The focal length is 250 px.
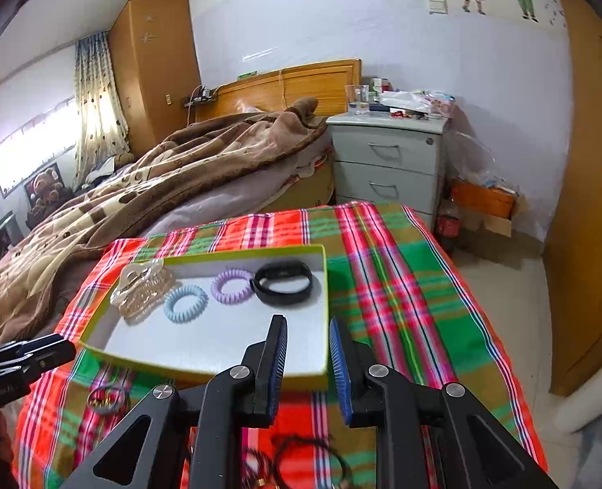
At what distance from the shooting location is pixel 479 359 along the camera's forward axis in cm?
16.2

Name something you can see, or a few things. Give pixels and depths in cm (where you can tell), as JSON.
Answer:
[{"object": "purple coil tie", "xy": [233, 287]}, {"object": "blue coil hair tie", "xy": [185, 303]}, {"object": "plaid-covered table", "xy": [411, 292], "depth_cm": 23.6}, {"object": "black wristband", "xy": [283, 283], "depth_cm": 27.7}]

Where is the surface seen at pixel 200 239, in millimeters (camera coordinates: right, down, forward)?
(-159, -10, 380)

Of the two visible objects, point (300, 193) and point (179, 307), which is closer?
point (179, 307)

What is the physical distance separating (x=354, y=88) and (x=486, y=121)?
632mm

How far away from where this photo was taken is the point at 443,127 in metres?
0.643

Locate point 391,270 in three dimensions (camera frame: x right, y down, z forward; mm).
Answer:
(100, 29, 269)

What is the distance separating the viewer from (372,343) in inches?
7.81

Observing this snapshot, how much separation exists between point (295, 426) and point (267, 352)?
11.6cm

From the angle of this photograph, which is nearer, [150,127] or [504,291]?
[504,291]

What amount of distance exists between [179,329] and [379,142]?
30.68 inches

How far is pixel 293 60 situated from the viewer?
4.073 ft

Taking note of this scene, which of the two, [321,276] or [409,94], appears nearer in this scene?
[321,276]

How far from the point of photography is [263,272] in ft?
0.903

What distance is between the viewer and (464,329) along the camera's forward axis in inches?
7.47

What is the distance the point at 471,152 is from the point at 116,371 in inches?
48.56

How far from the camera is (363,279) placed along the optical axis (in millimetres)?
266

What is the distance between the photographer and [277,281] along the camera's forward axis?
280 millimetres
